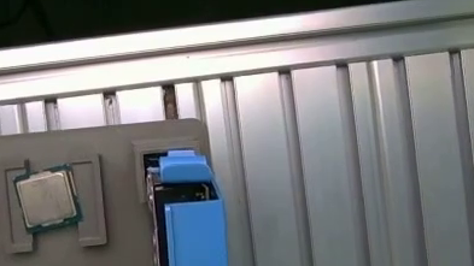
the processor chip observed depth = 300 millimetres
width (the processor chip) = 35 millimetres
